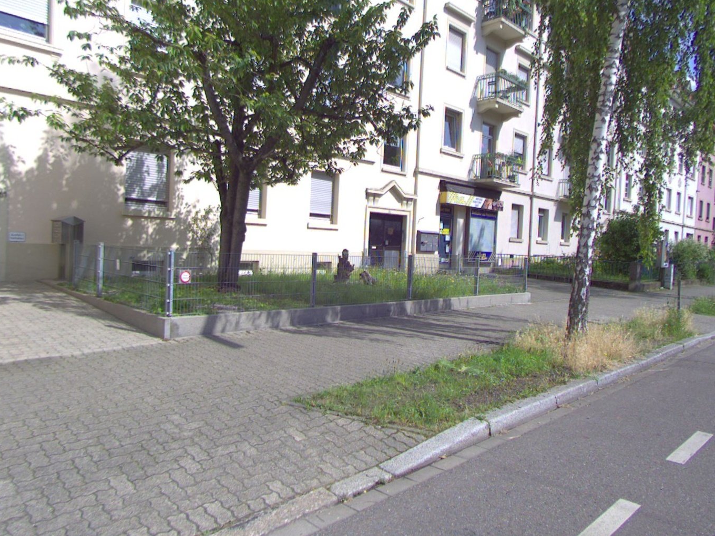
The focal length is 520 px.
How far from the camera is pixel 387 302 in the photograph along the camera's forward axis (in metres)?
9.71

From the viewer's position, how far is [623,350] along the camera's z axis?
24.7 feet

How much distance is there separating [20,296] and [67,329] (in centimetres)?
266

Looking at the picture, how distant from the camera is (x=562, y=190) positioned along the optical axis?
1123 inches

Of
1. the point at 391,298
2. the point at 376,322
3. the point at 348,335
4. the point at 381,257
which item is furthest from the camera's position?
the point at 381,257

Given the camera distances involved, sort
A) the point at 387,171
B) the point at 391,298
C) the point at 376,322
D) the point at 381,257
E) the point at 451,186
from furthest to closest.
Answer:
the point at 451,186, the point at 387,171, the point at 381,257, the point at 391,298, the point at 376,322

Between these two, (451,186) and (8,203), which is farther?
(451,186)

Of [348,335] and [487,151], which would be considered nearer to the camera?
[348,335]

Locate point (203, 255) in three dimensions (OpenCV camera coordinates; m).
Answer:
(-4.02, -0.33, 13.45)

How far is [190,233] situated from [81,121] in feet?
14.5

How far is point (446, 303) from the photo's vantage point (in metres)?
11.1

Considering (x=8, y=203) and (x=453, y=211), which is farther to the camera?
(x=453, y=211)

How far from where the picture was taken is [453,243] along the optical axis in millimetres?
21919

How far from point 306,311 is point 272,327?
77 cm

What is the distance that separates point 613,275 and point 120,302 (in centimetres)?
1999

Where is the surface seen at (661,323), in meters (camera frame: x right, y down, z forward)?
(5.47, 0.96, 9.73)

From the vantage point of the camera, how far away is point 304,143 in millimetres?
9932

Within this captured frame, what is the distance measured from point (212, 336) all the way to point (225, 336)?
173mm

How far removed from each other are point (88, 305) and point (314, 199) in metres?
9.12

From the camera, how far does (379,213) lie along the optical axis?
61.5 feet

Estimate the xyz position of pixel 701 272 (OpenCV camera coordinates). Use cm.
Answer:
(1705, 20, 2683)

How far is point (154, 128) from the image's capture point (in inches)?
324

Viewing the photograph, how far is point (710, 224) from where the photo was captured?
5267 cm
